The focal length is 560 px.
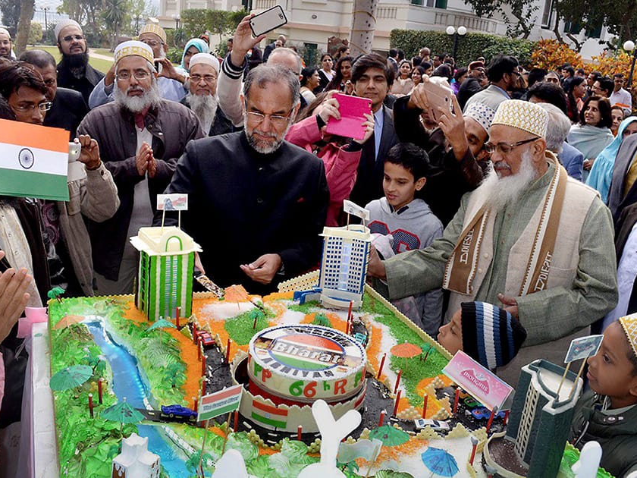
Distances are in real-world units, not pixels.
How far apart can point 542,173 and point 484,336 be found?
1.04 meters

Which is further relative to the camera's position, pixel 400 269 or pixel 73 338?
pixel 400 269

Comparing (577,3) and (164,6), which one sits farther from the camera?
(164,6)

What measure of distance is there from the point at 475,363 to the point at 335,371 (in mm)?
469

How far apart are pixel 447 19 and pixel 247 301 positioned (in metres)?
31.3

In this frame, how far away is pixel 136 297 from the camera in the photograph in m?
2.48

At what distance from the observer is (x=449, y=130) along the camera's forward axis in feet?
10.5

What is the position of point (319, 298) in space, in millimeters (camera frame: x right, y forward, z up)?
(5, 2651, -280)

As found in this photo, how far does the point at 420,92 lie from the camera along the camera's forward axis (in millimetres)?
3364

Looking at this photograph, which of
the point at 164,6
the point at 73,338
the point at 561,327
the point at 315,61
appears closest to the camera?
the point at 73,338

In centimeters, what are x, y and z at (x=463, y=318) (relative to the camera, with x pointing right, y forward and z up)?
(61, 235, -33)

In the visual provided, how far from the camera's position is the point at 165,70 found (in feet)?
21.5

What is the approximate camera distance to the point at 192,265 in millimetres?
2366

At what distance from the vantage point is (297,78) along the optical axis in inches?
119

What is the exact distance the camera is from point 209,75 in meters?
5.52

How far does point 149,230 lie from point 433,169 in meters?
1.86

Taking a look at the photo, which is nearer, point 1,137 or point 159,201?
point 1,137

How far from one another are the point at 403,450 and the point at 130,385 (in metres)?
0.93

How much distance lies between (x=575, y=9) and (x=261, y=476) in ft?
109

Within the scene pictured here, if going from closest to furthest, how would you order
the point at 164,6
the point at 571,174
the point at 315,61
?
the point at 571,174 < the point at 315,61 < the point at 164,6

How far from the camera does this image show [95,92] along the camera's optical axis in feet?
18.3

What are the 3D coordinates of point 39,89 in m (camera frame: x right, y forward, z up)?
(-1.73, 3.51, 0.93)

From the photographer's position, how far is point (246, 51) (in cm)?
399
